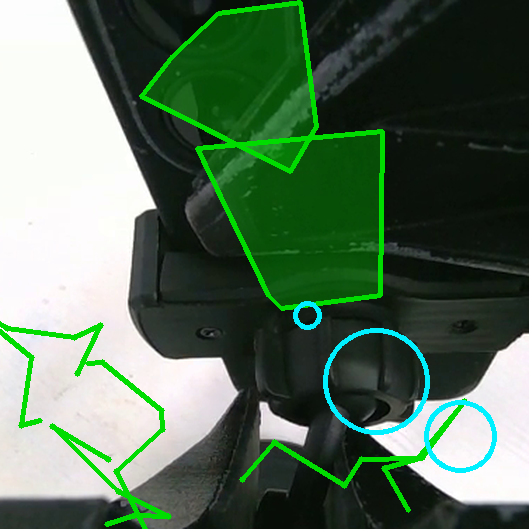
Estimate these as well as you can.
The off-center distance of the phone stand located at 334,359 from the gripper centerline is 0.9 cm right.
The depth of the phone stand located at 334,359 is 10.3 cm.
